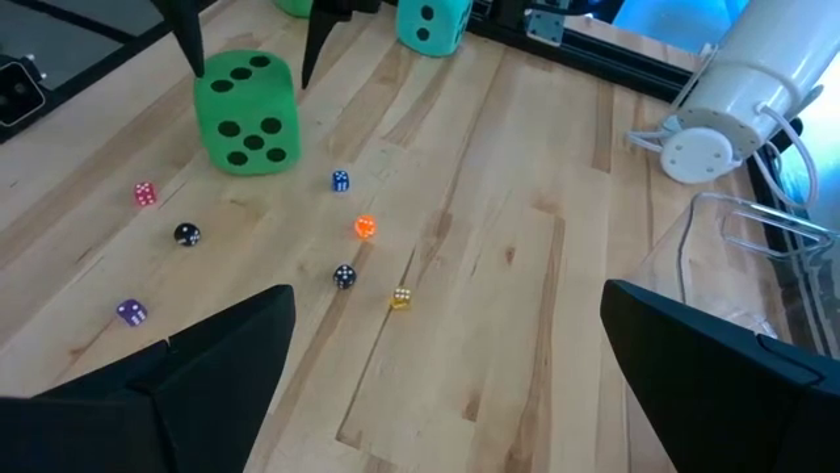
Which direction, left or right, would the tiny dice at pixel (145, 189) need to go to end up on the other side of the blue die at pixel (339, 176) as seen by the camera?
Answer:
Right
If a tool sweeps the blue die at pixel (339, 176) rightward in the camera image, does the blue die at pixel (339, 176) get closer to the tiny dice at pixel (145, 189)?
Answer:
No
